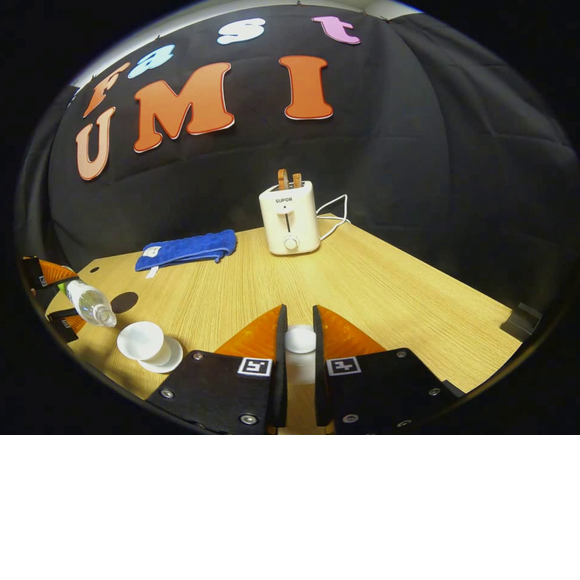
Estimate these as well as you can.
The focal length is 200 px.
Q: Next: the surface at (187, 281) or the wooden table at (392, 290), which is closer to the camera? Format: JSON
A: {"result": "wooden table at (392, 290)"}
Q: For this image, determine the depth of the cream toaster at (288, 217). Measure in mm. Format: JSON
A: {"result_mm": 421}
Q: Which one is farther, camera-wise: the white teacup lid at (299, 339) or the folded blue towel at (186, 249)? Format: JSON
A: {"result": "folded blue towel"}
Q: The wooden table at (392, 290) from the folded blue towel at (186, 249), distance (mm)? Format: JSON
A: {"result_mm": 530}
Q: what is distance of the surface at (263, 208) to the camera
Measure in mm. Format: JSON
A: {"result_mm": 436}
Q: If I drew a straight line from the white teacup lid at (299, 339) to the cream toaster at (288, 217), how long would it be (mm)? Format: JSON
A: {"result_mm": 332}
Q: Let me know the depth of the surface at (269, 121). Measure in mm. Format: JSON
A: {"result_mm": 555}
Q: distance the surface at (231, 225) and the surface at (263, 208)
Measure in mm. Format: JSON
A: {"result_mm": 274}
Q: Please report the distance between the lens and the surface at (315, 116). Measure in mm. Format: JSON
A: {"result_mm": 577}
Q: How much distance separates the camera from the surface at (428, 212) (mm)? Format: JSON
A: {"result_mm": 587}
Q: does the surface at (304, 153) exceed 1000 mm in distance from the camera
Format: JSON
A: {"result": false}
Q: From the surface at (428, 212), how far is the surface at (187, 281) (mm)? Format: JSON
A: {"result_mm": 807}
